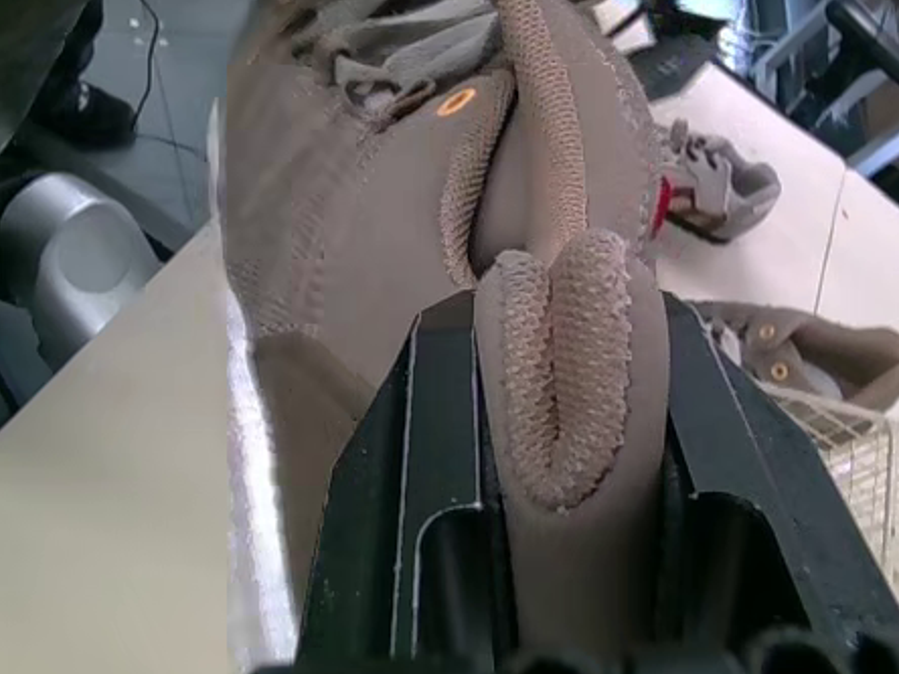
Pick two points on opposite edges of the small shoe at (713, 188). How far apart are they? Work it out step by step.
Physical size: about 7.6 cm
Edges: (673, 166), (764, 216)
Size in the image = sqrt((764 - 673)^2 + (216 - 166)^2) = 104 px
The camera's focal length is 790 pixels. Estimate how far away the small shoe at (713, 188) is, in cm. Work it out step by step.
Distance from the camera = focal length * physical size / size in the image = 790 * 7.6 / 104 = 57.7 cm
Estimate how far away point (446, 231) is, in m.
0.114
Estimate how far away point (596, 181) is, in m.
0.103
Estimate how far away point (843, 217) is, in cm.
71.3
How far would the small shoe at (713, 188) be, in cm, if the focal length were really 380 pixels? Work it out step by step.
Distance from the camera = focal length * physical size / size in the image = 380 * 7.6 / 104 = 27.8 cm
